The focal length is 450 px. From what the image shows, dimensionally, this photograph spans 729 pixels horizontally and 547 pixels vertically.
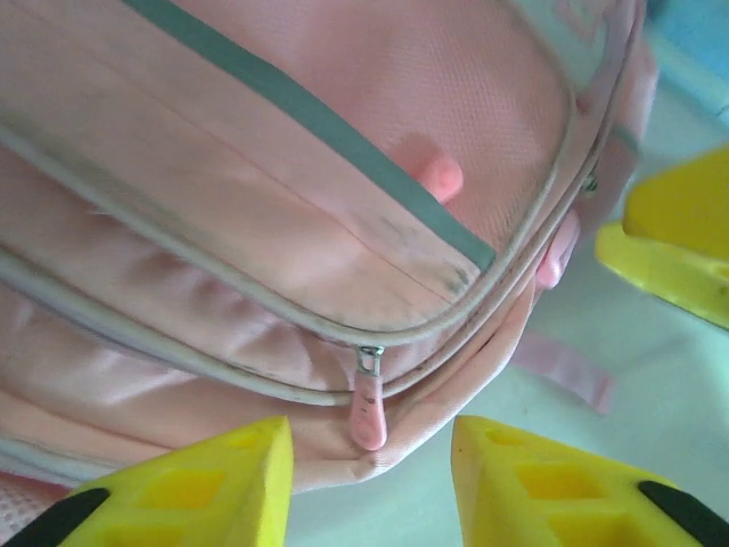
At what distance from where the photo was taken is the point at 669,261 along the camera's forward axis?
16.9 cm

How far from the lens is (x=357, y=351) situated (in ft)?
0.492

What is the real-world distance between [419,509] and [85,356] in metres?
0.191

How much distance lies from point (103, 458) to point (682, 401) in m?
0.373

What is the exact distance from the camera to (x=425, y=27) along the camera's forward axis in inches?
6.56

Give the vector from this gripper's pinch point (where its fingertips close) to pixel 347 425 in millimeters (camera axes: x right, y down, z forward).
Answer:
(-8, 22, 71)

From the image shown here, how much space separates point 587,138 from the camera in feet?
0.654

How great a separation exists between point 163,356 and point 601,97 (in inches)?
8.24

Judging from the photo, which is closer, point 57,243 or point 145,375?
point 57,243

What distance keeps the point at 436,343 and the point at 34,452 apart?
5.57 inches

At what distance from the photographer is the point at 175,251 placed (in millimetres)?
124

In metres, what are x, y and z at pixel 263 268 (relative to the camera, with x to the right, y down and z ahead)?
(-0.030, -0.001, 0.130)

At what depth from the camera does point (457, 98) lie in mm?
166

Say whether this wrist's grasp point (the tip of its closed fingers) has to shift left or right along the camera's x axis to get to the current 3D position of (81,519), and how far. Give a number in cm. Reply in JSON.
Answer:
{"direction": "left", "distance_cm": 3.8}

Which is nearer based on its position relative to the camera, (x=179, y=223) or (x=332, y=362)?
(x=179, y=223)

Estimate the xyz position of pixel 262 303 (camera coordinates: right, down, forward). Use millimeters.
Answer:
(-30, 10, 131)

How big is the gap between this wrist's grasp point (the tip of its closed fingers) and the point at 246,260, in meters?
0.063

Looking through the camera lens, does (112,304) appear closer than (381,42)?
Yes

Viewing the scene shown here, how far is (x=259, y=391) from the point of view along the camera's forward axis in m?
0.145

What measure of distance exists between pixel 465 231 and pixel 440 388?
6.7 centimetres

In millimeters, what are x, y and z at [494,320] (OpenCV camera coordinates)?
(57, 22, 199)

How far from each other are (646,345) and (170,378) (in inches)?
12.77

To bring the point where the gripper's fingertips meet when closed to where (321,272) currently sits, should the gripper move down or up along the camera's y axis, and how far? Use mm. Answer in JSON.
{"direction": "up", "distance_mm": 34}

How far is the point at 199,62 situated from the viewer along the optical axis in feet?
0.447

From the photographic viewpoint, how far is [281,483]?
86 mm
